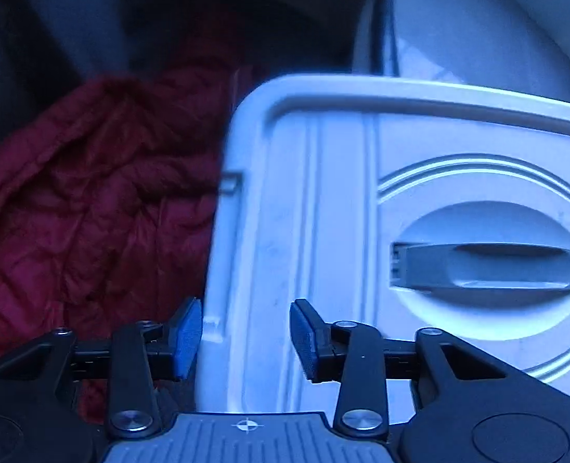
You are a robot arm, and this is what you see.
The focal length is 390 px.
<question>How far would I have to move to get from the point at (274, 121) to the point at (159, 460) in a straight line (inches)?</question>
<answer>about 7.2 in</answer>
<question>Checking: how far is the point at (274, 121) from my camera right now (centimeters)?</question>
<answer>about 20.6 cm</answer>
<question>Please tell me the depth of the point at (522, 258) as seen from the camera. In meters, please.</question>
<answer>about 0.198 m</answer>
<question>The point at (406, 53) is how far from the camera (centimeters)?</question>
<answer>about 26.5 cm</answer>
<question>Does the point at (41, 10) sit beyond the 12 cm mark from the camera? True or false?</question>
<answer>true</answer>
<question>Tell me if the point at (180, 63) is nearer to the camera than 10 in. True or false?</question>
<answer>false</answer>
